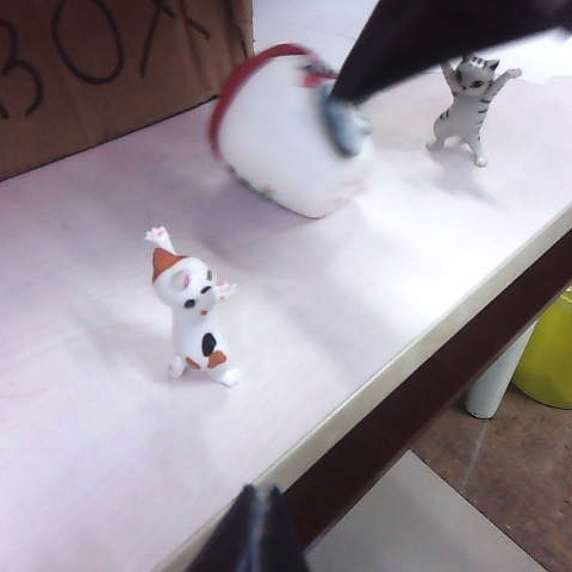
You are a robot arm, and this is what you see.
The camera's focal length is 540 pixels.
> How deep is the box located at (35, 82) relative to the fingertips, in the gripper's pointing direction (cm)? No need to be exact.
23 cm
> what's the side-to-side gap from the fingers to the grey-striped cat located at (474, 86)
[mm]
Right: 84 mm
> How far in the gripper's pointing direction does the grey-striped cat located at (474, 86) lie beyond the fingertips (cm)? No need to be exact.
21 cm
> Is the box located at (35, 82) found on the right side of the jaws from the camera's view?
No
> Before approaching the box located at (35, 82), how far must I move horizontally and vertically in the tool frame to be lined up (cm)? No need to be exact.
Left: 14 cm, up: 4 cm
